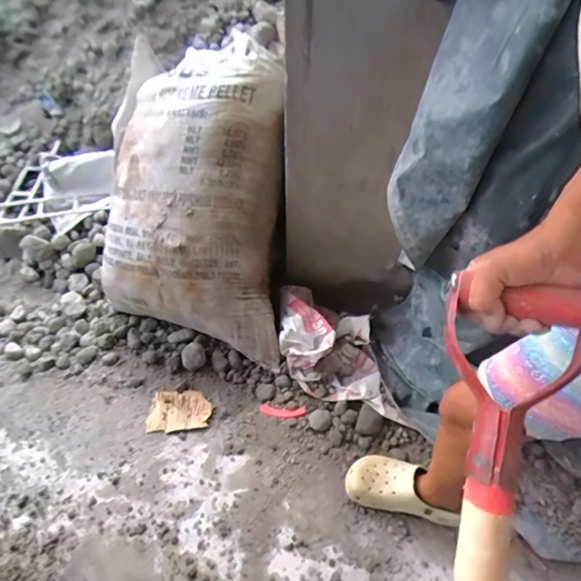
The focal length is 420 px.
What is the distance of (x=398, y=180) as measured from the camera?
2.323ft

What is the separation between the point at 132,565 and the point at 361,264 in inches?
36.29

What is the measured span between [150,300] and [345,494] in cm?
64.8

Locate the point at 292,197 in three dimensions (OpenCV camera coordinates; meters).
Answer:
(0.004, -0.246, 1.121)

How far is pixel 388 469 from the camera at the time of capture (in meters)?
0.91

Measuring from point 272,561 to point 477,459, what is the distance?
0.67 m

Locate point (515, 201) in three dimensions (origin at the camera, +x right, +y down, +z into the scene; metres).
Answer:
(0.343, -0.135, 0.644)

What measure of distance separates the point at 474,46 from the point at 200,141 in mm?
649

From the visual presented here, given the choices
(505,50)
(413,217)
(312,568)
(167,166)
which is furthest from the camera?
(167,166)

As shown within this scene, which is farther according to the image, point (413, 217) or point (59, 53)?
point (59, 53)

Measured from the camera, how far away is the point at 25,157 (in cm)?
160.8

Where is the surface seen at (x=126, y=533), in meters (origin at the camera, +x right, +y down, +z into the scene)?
(-0.340, 0.504, 0.873)

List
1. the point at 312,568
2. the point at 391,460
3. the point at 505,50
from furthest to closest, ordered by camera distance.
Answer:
the point at 391,460
the point at 312,568
the point at 505,50

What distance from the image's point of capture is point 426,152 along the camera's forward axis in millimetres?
659

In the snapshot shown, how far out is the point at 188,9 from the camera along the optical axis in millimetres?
1614

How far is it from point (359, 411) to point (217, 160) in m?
0.71

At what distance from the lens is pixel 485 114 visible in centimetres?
57.8

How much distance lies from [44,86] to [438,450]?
1.88m

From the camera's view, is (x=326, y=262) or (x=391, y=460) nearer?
(x=391, y=460)

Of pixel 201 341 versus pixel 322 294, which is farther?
pixel 322 294

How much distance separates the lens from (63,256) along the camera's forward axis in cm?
140.8

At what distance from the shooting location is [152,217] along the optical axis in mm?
1040

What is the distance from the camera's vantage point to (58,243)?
4.665 feet
